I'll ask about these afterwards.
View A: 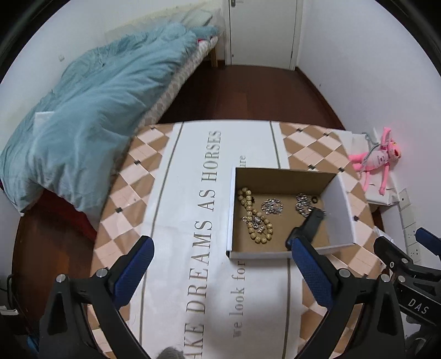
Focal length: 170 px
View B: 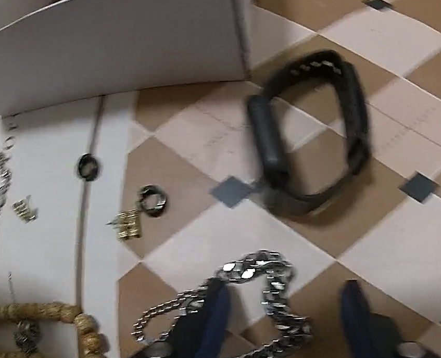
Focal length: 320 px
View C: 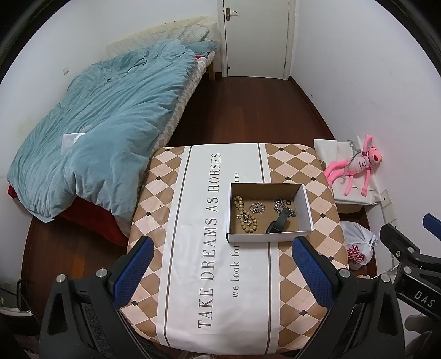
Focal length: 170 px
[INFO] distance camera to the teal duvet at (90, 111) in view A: 25.1 centimeters
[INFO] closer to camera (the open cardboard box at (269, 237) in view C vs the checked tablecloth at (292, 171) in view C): The open cardboard box
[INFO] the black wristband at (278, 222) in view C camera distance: 33.5 centimeters
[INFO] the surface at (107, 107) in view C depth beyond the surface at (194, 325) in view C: 35.3 centimeters
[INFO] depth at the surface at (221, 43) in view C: 151.9 centimeters
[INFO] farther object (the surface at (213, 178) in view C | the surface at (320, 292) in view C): The surface at (213, 178) in view C
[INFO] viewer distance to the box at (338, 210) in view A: 21.8 centimeters
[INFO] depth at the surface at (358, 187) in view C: 68.9 centimeters
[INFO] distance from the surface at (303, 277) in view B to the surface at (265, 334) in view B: 2.7 centimeters
